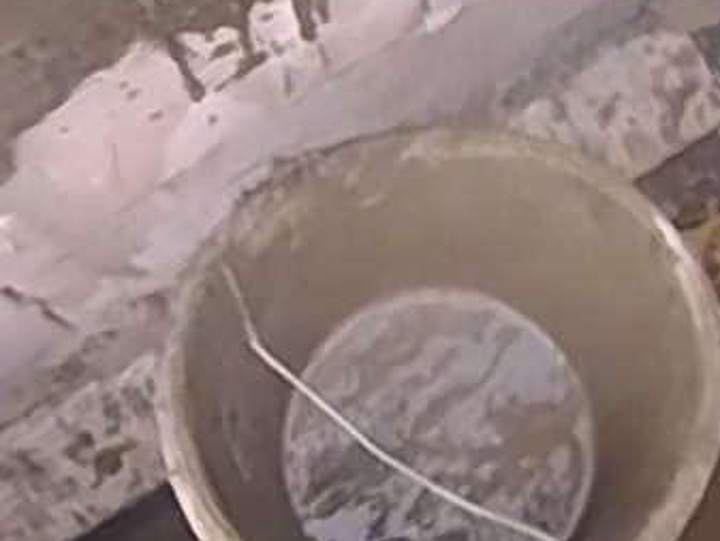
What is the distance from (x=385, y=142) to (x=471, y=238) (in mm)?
80

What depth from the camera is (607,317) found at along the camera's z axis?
72.4 cm

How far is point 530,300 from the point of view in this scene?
2.490 feet

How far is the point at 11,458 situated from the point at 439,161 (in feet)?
1.908

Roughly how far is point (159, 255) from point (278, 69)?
23.9 cm

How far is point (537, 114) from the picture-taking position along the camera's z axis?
1.207m

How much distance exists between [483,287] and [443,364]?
47 millimetres

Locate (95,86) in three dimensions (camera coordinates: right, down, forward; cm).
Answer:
(-11.9, -8.3, 64.5)

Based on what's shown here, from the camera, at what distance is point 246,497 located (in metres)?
0.667

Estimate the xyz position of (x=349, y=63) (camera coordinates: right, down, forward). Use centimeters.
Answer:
(-0.6, -11.8, 81.3)

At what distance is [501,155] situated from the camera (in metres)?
0.698

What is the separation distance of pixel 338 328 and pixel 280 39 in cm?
15.5

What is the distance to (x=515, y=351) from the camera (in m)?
0.767

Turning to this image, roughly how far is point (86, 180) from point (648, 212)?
0.287 m

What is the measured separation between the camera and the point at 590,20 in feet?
3.625

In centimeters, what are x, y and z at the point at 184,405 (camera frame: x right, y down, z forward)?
(-7.8, 6.0, 64.1)

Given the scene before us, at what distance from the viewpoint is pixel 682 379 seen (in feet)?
2.125

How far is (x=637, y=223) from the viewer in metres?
0.682
